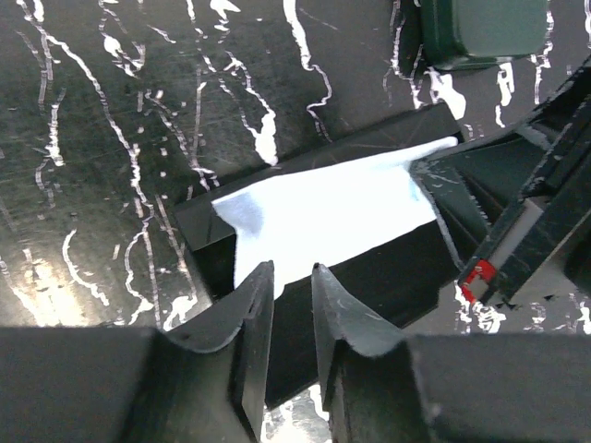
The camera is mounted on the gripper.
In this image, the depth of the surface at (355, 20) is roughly 20.5 cm.
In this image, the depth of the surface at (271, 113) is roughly 19.5 cm.
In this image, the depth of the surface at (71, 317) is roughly 17.4 cm.
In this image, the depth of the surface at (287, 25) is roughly 19.2 cm.
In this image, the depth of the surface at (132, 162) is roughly 17.5 cm.
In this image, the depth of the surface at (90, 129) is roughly 16.7 cm.
